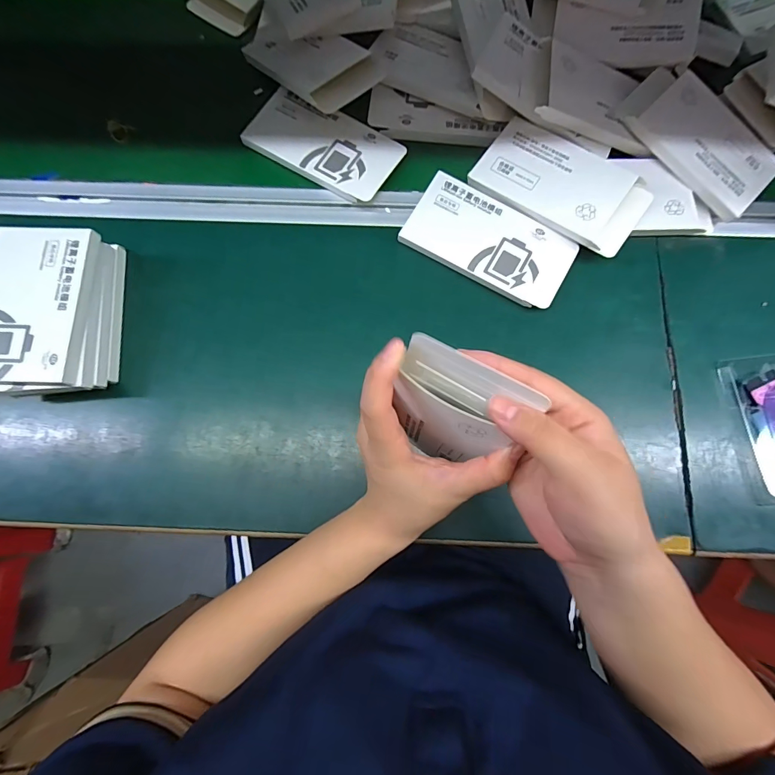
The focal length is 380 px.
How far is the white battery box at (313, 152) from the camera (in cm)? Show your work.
Edge pixels: (258, 112), (386, 180)
Actual span ≈ 15.0 cm
Apparent span = √((386 - 258)² + (180 - 112)²) = 145 px
Distance from the camera = focal length × actual span / apparent span = 380 × 15.0 / 145 = 39.3 cm
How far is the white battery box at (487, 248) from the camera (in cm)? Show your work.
Edge pixels: (416, 203), (563, 281)
Actual span ≈ 16.2 cm
Apparent span = √((563 - 416)² + (281 - 203)²) = 166 px
Distance from the camera = focal length × actual span / apparent span = 380 × 16.2 / 166 = 37.1 cm
